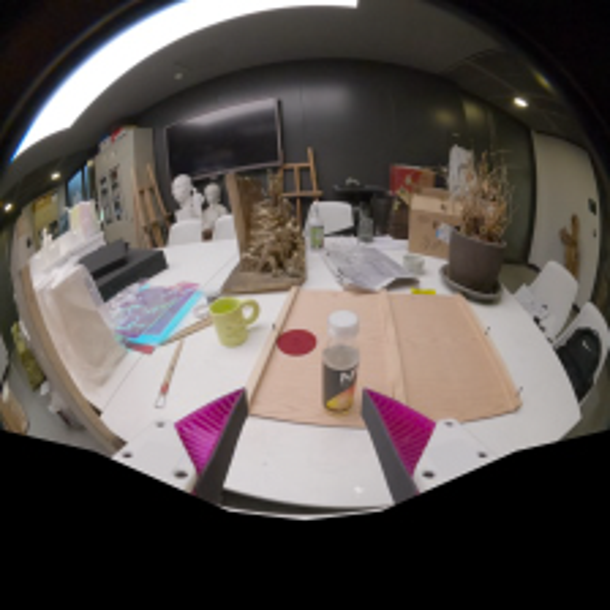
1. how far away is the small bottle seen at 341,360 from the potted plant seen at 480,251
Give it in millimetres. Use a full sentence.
The vector from the potted plant seen at 480,251 to the small bottle seen at 341,360 has a length of 608 millimeters.
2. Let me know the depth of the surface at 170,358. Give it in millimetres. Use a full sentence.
The scene depth at the surface at 170,358 is 511 millimeters.
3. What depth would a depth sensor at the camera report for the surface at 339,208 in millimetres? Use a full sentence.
The camera's distance to the surface at 339,208 comes out to 1852 millimeters.
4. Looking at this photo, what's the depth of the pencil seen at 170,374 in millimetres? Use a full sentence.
Measured from the camera, the pencil seen at 170,374 is 457 millimeters away.
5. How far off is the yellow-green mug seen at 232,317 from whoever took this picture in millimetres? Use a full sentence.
In this image, the depth of the yellow-green mug seen at 232,317 is roughly 512 millimeters.
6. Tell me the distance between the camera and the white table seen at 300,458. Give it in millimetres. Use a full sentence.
The camera is separated from the white table seen at 300,458 by 307 millimeters.
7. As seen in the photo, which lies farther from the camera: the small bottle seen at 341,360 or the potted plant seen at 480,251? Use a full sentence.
Given the small bottle seen at 341,360 and the potted plant seen at 480,251, the farther one from the lens is the potted plant.
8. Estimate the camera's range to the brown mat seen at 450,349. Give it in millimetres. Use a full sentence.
The camera's distance to the brown mat seen at 450,349 comes out to 475 millimeters.
